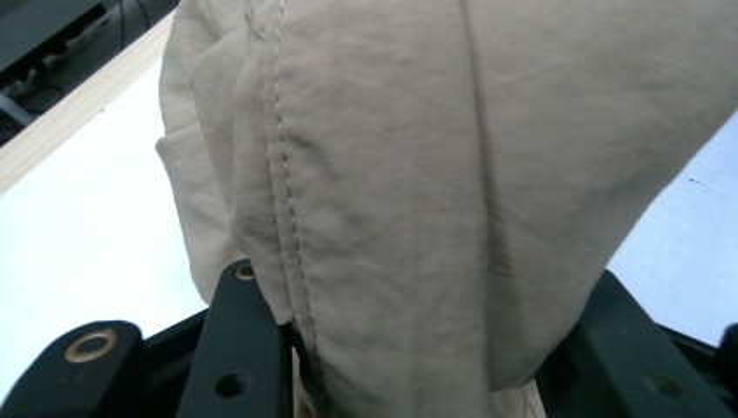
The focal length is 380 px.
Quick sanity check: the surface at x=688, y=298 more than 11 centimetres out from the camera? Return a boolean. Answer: True
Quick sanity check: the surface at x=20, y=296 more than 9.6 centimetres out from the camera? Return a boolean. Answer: True
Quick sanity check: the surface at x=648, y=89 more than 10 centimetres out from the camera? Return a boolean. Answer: False
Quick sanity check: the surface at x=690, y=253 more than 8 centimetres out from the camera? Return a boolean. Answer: True
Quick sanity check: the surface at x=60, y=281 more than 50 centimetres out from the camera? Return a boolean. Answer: False
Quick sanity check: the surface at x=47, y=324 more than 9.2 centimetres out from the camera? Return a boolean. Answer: True
